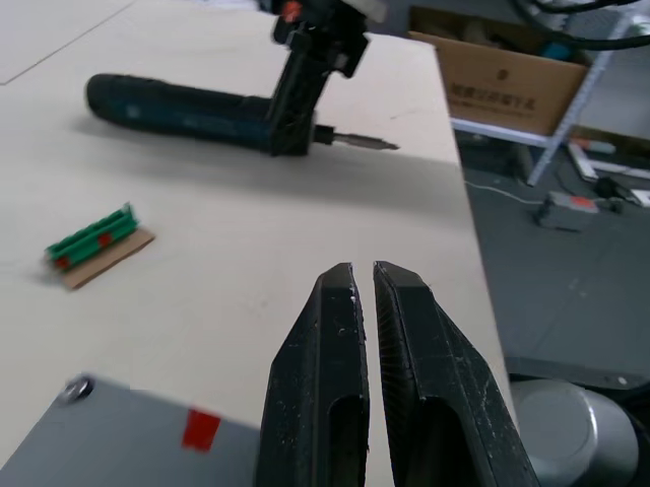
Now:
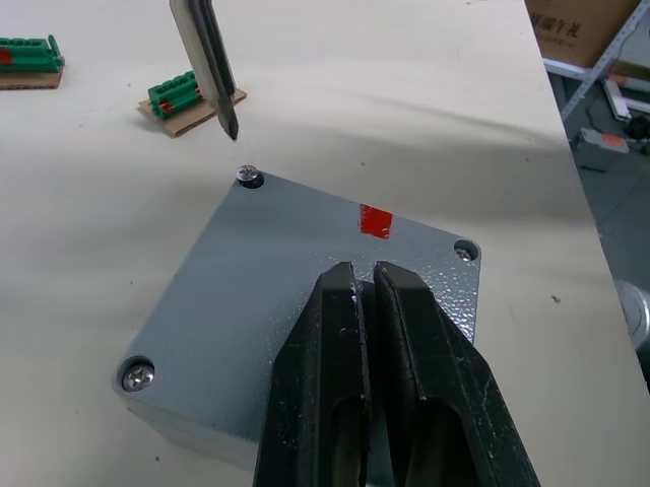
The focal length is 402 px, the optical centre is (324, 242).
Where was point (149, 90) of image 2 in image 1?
[48, 249]
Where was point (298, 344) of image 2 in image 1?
on the gripper
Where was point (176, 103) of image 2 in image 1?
[75, 259]
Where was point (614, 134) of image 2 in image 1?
[584, 195]
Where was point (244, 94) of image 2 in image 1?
[152, 237]
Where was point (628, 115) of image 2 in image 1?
[594, 175]
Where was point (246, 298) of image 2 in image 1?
out of view
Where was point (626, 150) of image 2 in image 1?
[595, 210]
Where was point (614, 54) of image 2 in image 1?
[572, 122]
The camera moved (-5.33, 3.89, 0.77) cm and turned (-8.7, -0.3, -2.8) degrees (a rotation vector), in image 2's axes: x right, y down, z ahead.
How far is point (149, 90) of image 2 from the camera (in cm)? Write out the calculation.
In image 1: (48, 249)
Lens distortion: small
Corrected for the turn = (48, 249) rotated by (8.7, 0.3, 2.8) degrees = (49, 174)
Shift in x = 49 - 149 = -100 px
Pixels from centre = 49 - 324 = -275 px
Depth = (focal length × move right - pixels from centre × move ahead) / shift = (402 × (-5.33) - (-275) × 0.77) / (-100) = (-2142.66 - (-211.75)) / (-100) = -1930.91 / (-100) = 19.3 cm
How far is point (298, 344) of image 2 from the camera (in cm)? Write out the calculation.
In image 1: it moves with the camera, so can't triangulate
Depth by eye ≈ 7.7 cm
